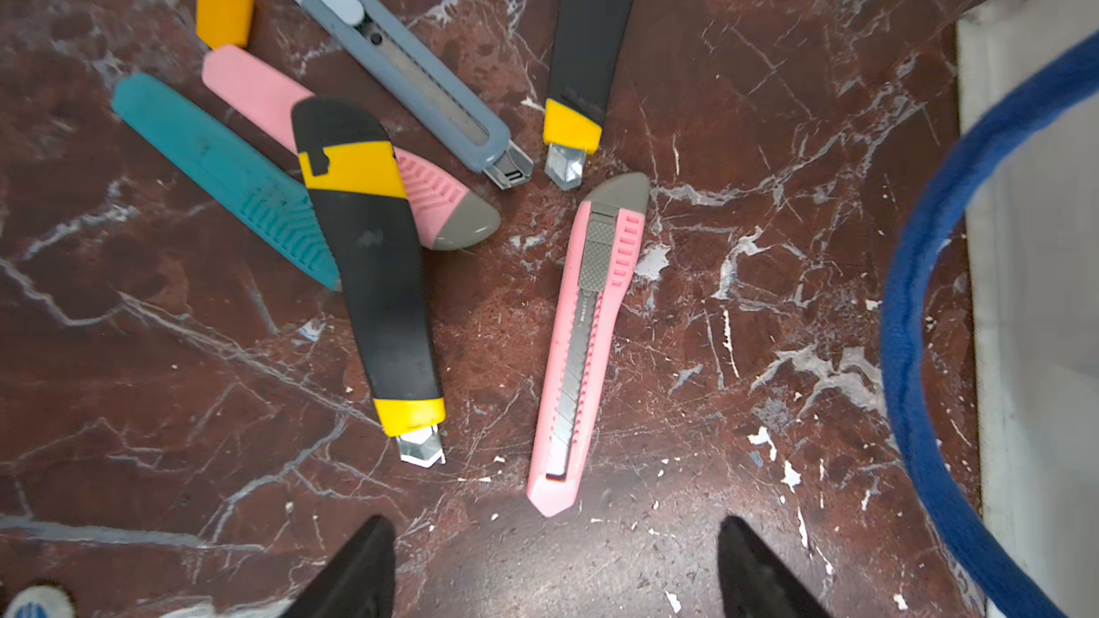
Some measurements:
The pink art knife seen at (x=606, y=237): how wide?

2.9 cm.

Tell me how far into the scene the pink art knife seen at (x=606, y=237) sits, measured from the camera.

21.8 cm.

